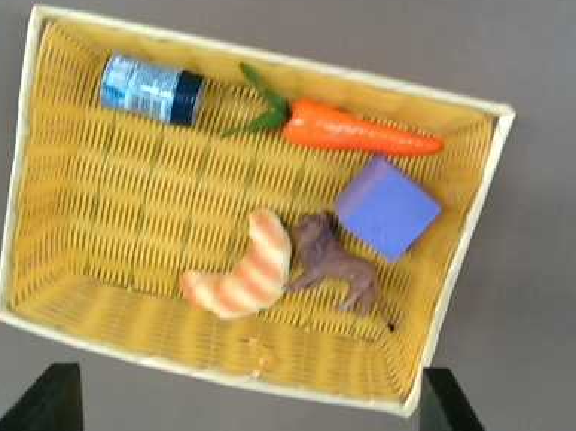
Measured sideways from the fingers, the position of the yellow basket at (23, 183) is 8 inches left.
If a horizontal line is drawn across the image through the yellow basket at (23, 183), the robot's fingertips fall below it.
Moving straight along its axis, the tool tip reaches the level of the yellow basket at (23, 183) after 13 inches.
